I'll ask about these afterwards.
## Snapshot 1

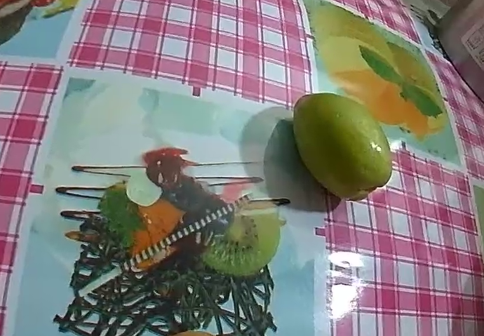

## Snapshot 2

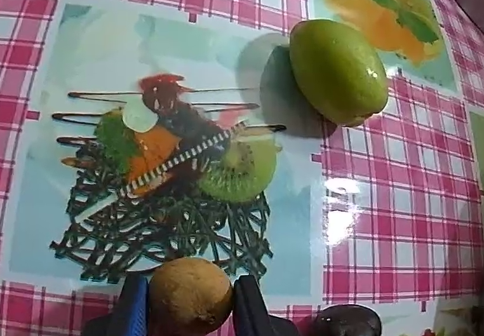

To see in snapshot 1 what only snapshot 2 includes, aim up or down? down
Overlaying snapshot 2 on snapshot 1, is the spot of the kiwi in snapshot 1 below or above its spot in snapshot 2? below
